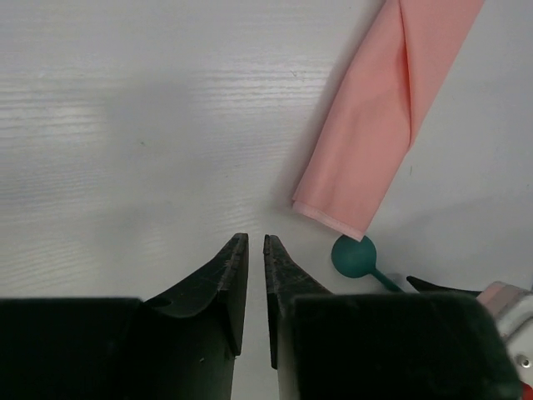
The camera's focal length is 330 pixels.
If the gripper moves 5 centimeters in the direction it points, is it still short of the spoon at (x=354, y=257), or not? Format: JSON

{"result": true}

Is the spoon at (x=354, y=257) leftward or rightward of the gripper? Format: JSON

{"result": "right"}

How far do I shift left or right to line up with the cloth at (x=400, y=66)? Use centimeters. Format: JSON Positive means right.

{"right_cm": 11.2}

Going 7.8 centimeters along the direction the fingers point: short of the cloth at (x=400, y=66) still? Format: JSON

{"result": true}

